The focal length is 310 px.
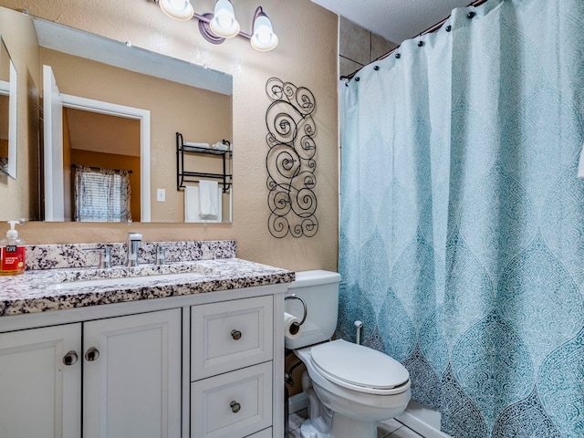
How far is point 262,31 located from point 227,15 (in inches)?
7.9

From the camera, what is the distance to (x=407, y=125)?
153cm

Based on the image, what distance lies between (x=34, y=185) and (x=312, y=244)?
4.38 ft

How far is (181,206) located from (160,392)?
78cm

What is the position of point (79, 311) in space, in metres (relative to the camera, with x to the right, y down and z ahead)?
(-0.55, 0.24, 0.79)

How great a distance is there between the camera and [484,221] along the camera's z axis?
1.17 m

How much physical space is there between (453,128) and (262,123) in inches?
36.7

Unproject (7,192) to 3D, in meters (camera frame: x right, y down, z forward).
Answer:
(-1.00, -0.09, 1.07)

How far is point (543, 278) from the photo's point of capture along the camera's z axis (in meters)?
1.04

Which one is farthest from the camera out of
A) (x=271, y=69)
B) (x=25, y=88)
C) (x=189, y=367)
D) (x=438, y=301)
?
(x=271, y=69)

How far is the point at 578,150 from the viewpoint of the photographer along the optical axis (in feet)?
3.18

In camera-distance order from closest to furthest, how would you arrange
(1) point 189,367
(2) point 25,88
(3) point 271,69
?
(1) point 189,367
(2) point 25,88
(3) point 271,69

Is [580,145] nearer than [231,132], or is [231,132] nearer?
[580,145]

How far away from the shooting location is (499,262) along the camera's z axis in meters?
1.15

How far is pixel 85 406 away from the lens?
0.80m

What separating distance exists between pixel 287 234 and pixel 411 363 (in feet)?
2.98

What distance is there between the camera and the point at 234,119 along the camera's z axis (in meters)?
1.57

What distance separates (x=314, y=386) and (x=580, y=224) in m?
1.13

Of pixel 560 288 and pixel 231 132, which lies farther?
pixel 231 132

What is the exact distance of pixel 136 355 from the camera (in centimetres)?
87

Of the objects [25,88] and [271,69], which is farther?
[271,69]

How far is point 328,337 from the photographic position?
167 cm

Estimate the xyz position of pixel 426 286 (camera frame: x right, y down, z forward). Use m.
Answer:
(0.64, 0.32, 1.46)
